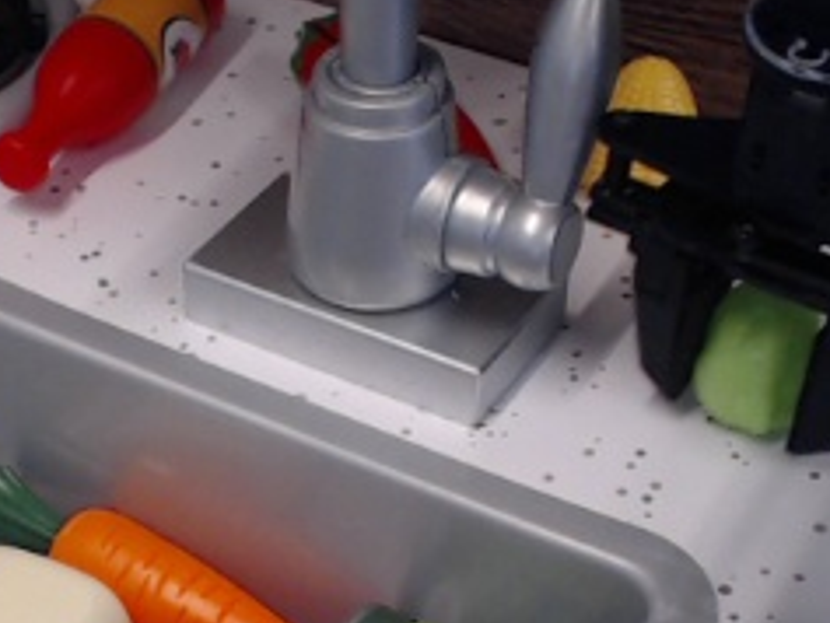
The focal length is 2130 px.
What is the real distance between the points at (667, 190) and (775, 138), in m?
0.040
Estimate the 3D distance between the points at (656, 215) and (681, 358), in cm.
4.6
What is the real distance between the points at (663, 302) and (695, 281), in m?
0.009
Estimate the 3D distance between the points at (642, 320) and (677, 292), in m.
0.015
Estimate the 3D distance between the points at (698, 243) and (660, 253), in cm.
0.9
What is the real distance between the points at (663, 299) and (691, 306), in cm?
1.2
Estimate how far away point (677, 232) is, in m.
0.505
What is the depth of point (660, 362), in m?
0.534
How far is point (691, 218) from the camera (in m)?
0.507
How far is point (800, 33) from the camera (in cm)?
45.4
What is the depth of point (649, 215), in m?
0.508
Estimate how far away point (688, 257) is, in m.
0.505
